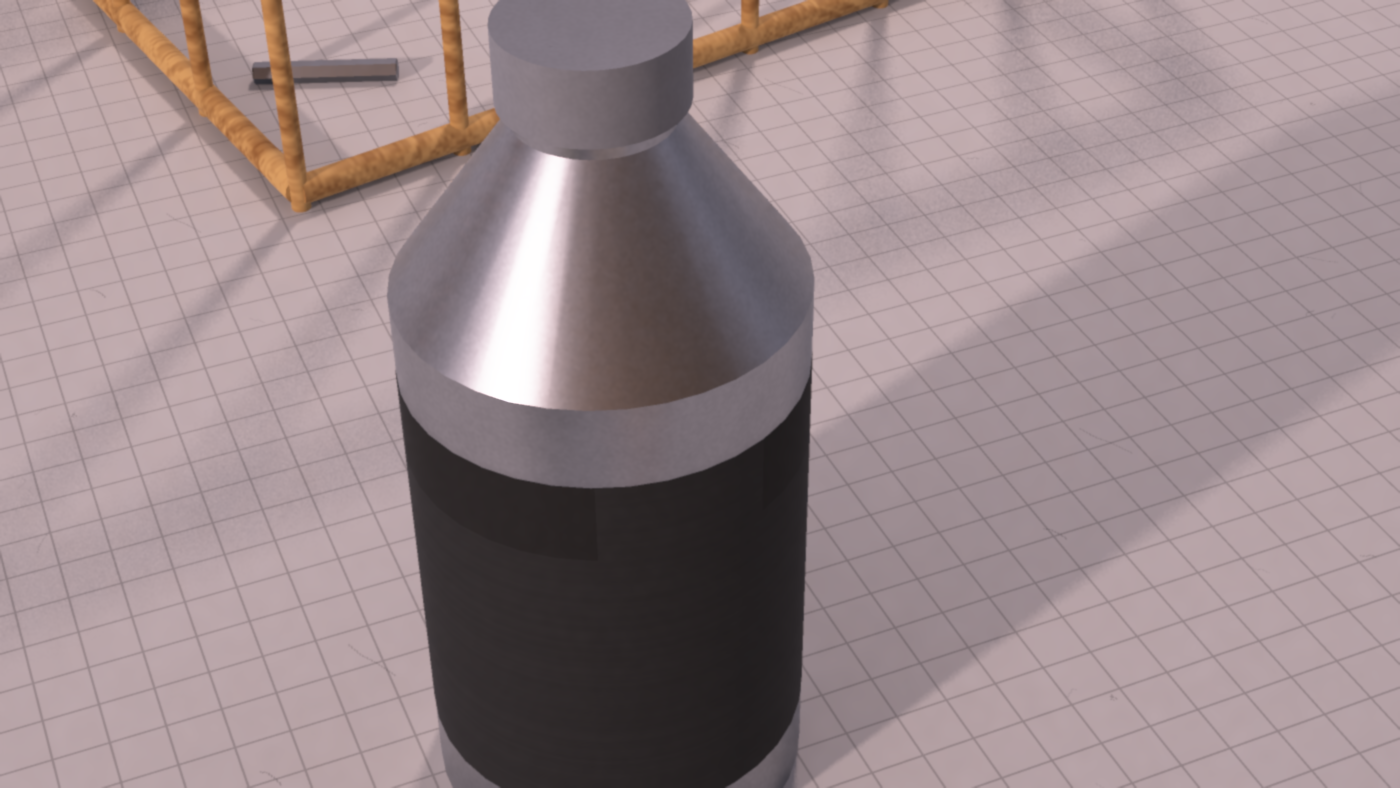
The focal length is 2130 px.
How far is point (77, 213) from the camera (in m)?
0.545
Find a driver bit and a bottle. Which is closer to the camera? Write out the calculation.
Driver bit: at (333, 71), depth ≈ 59.3 cm
Bottle: at (607, 424), depth ≈ 31.5 cm
Compare the depths: 31.5 < 59.3
Answer: bottle
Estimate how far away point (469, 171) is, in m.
0.326
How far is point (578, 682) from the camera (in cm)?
34.9
